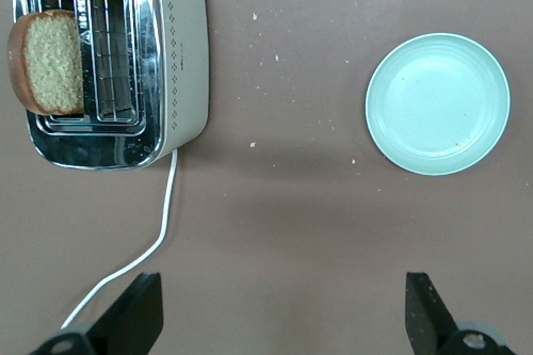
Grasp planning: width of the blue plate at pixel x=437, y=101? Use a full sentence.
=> The width of the blue plate at pixel x=437, y=101 is 19.7 centimetres.
